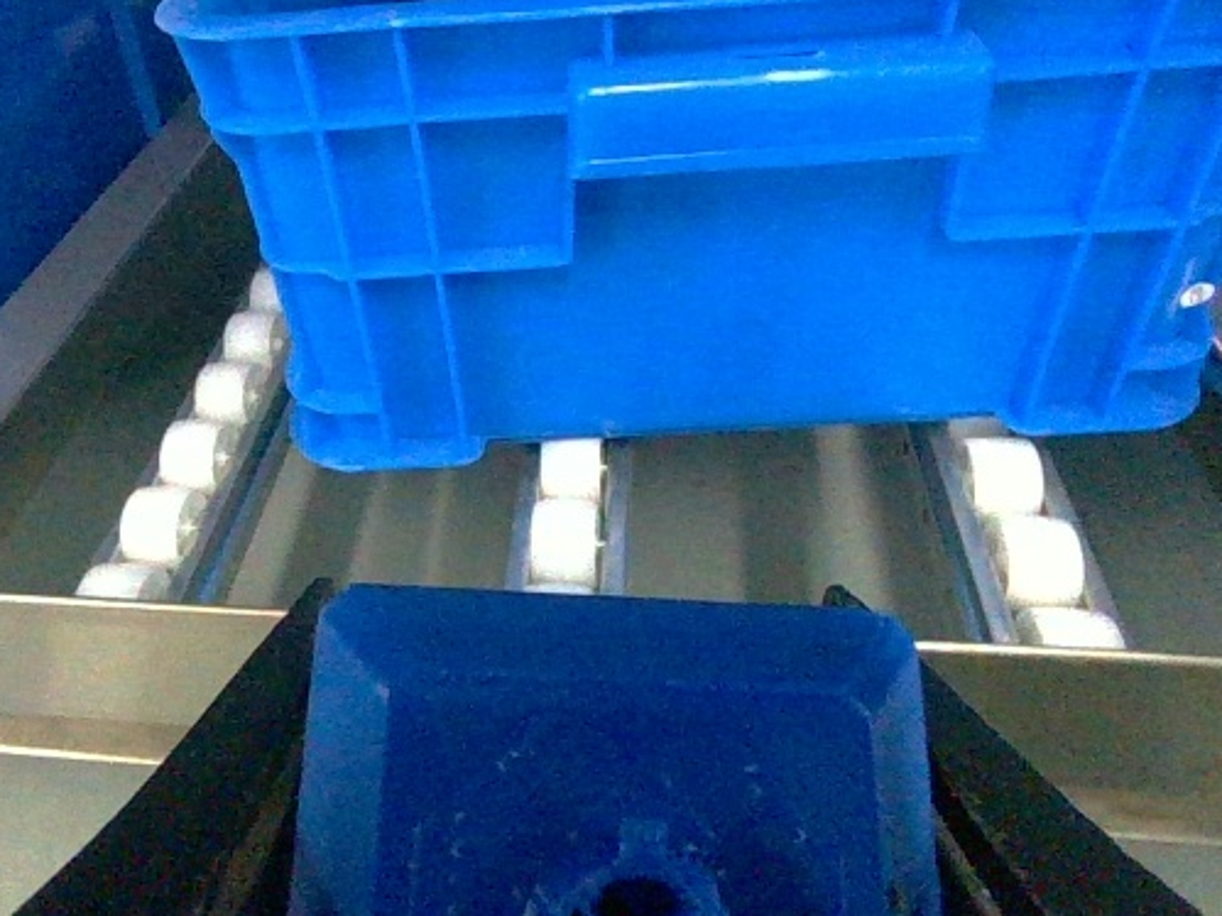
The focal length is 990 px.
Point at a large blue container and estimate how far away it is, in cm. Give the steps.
Pixel: (542, 762)
Edge pixels: (307, 758), (924, 758)
Apparent span = 924 - 307 = 617 px
Actual span ~ 4.2 cm
Depth = focal length * actual span / apparent span = 990 * 4.2 / 617 = 6.7 cm
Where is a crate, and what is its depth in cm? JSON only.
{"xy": [711, 89], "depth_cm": 23.8}
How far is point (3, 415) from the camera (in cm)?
36.2
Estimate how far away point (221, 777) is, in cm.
6.9
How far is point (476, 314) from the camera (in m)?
0.303
